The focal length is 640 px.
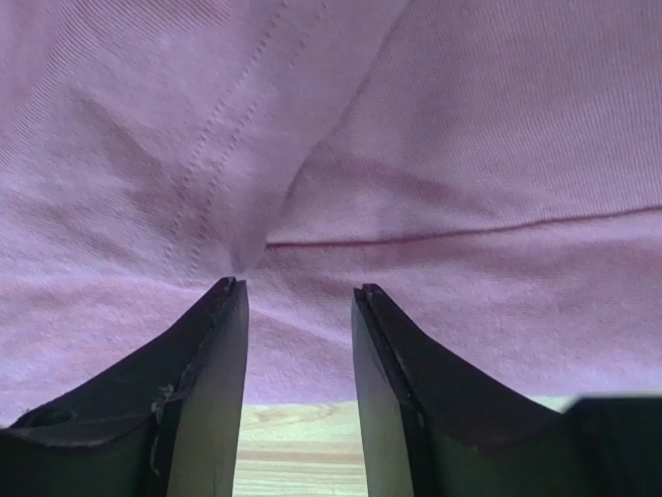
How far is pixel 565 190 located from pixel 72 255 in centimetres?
11.5

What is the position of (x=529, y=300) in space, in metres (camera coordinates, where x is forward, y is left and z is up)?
(0.161, -0.049, -0.013)

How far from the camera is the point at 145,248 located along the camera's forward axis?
0.496ft

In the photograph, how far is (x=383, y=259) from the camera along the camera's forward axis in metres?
0.159

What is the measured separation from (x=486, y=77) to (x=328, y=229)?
0.053 metres

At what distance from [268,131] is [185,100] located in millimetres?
18

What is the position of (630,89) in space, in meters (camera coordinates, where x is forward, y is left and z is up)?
(0.116, -0.053, 0.028)

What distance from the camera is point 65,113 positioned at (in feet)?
0.422

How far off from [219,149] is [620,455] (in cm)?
11.2

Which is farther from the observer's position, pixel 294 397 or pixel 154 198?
pixel 294 397

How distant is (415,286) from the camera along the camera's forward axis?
0.161 meters

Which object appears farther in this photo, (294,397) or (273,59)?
(294,397)

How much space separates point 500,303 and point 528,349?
0.049 feet

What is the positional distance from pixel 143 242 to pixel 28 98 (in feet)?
0.134

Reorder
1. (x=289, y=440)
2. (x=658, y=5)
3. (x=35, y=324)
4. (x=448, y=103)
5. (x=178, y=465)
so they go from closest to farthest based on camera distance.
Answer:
(x=178, y=465) < (x=658, y=5) < (x=448, y=103) < (x=35, y=324) < (x=289, y=440)

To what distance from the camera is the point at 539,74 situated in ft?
0.386

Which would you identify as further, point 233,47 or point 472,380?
point 233,47

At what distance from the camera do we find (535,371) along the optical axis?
0.558 ft

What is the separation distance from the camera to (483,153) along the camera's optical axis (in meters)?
0.135

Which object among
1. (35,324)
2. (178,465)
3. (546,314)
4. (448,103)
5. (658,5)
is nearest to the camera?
(178,465)

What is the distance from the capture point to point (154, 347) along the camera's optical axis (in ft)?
0.331

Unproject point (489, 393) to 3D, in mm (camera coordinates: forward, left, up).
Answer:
(83, -20, -18)

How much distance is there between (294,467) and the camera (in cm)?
28.9
